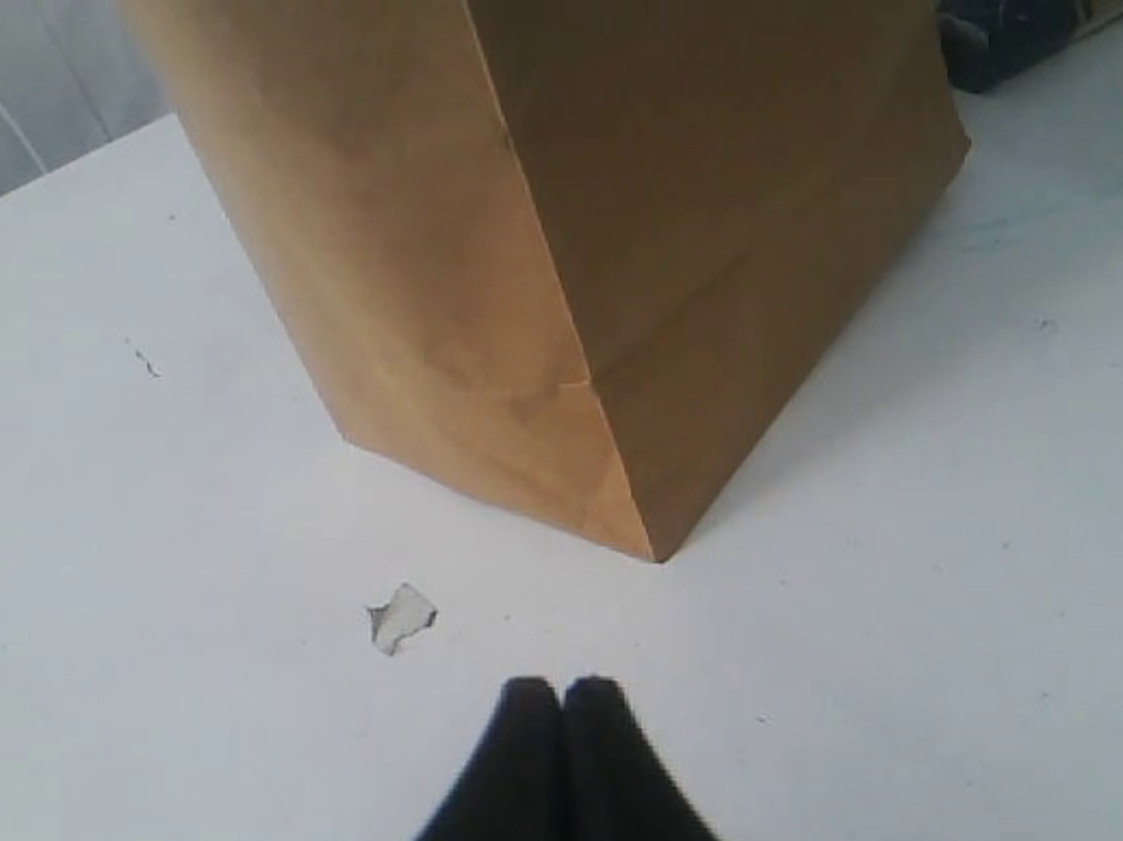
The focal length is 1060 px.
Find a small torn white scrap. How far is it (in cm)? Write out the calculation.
Position in the image: (410, 612)
Edge pixels: (372, 638), (425, 598)
Apparent size = sqrt((425 - 372)^2 + (638 - 598)^2) = 66 px
Actual size ≈ 2.0 cm
Distance = focal length * actual size / apparent size = 1060 * 2.0 / 66 = 32.1 cm
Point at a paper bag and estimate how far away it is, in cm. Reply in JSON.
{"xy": [560, 237], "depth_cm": 23.7}
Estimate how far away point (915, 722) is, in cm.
25.3
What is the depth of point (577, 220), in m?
0.24
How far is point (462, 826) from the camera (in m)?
0.09
